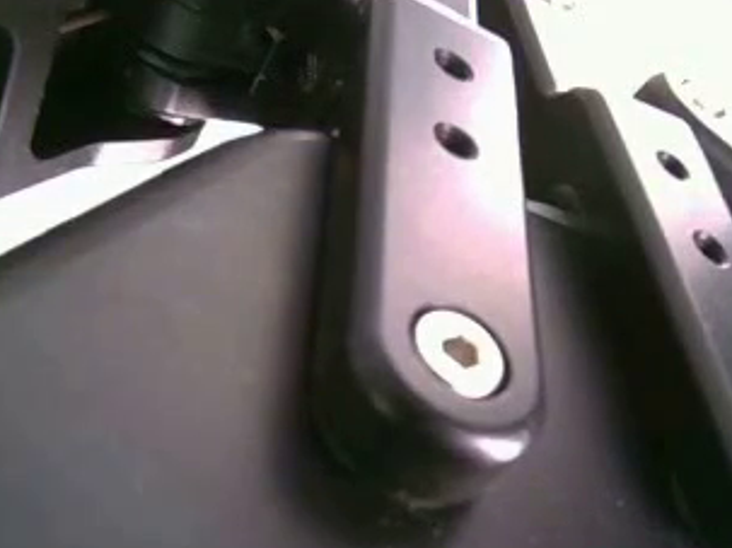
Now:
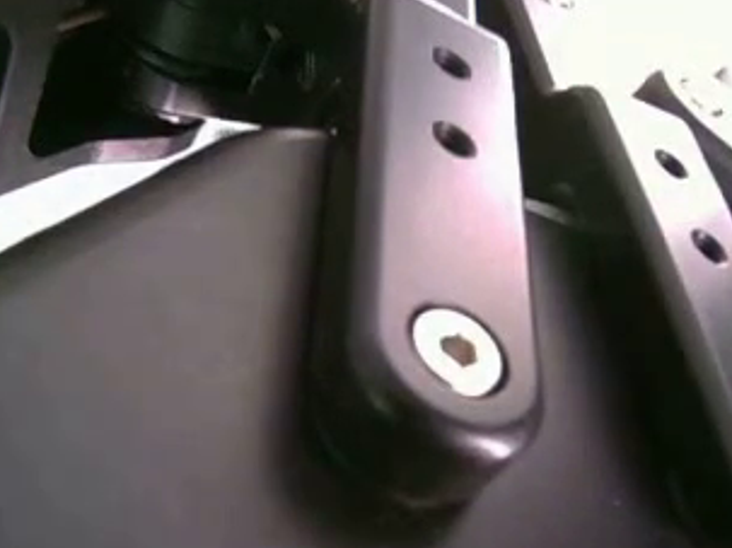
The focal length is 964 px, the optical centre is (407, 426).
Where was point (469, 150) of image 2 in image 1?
moved
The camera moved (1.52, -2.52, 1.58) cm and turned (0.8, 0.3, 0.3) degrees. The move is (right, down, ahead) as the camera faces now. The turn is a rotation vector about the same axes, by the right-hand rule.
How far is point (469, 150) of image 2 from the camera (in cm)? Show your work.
In image 1: it moved, so can't triangulate
Depth by eye ≈ 9.8 cm
